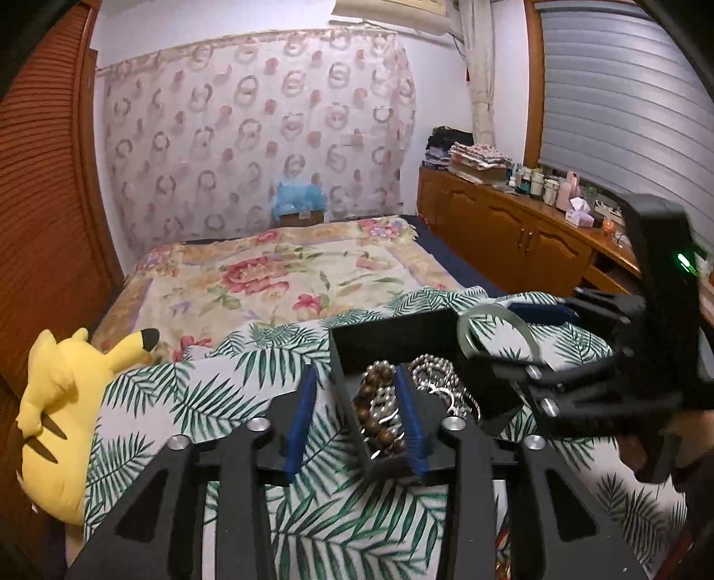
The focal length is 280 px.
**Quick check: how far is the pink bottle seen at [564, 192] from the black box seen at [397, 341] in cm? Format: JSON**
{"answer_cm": 152.4}

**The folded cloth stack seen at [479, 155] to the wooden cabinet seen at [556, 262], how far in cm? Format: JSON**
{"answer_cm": 80.9}

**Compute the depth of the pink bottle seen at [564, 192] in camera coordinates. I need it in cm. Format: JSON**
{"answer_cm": 109.3}

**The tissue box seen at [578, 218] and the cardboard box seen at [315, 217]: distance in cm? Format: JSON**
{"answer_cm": 158.8}

